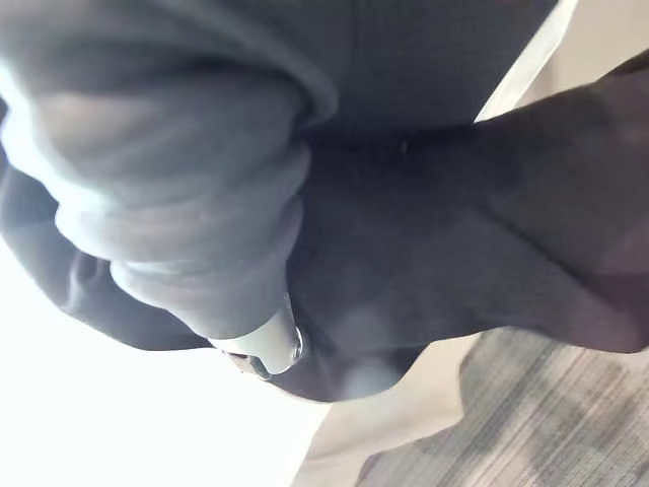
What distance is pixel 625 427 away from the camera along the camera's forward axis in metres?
0.380

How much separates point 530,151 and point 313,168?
5.9 centimetres

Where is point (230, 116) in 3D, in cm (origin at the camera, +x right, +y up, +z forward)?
(-1.2, 1.9, 4.1)

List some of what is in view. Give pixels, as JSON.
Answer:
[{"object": "black cloth", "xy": [456, 224]}]

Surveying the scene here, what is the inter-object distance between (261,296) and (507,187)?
0.229 feet

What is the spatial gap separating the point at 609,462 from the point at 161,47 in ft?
1.968

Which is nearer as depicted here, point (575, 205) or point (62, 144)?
point (62, 144)

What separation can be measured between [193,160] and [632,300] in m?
0.115

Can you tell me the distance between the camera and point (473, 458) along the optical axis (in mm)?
474

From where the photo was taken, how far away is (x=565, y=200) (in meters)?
0.078

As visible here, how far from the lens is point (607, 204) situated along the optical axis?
7.6cm

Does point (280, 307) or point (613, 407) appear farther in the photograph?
point (613, 407)

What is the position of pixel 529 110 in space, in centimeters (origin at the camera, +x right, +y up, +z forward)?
(5.8, 4.0, 8.2)

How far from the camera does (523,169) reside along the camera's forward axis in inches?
3.20

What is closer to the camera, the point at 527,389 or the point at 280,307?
the point at 280,307

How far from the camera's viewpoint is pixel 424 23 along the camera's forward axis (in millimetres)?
60

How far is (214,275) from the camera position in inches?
2.36

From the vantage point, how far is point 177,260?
5.5 centimetres
